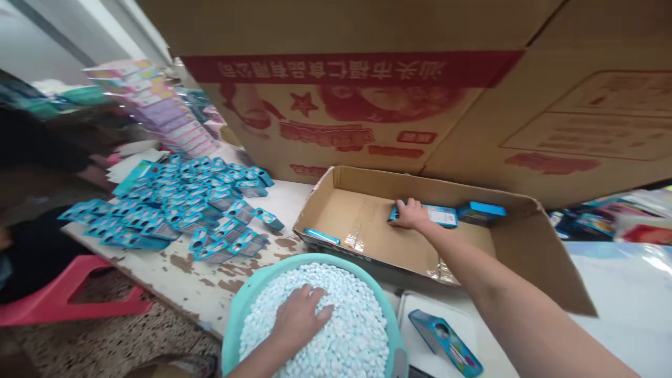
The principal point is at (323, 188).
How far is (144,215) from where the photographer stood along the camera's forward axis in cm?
51.7

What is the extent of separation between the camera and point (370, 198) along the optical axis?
1.953ft

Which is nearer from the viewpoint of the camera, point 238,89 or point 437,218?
point 238,89

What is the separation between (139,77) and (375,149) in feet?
2.590

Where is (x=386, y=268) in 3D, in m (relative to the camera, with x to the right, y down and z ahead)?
(0.163, 0.275, 0.429)

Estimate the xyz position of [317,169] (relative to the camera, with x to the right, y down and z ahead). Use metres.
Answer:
(-0.021, -0.082, 0.564)

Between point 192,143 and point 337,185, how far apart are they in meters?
0.718

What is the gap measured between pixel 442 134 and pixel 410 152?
0.078m

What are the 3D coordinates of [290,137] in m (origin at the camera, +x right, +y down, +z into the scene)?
(-0.088, -0.181, 0.446)

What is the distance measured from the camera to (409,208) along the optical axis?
0.476 meters

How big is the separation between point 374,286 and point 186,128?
1.003 metres

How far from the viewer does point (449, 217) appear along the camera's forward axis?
503 millimetres

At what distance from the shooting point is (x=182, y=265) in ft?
1.610

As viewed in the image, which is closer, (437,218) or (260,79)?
(260,79)

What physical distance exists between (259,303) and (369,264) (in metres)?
0.279

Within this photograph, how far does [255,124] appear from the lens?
431 millimetres

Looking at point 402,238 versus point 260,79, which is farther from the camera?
point 402,238

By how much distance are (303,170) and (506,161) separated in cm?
52.6

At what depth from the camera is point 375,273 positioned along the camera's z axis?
431 millimetres

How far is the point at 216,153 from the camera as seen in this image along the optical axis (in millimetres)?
830

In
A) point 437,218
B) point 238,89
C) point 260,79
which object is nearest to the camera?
point 260,79

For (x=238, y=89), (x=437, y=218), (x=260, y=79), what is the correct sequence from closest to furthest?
(x=260, y=79)
(x=238, y=89)
(x=437, y=218)

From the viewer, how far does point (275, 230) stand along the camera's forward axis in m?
0.555
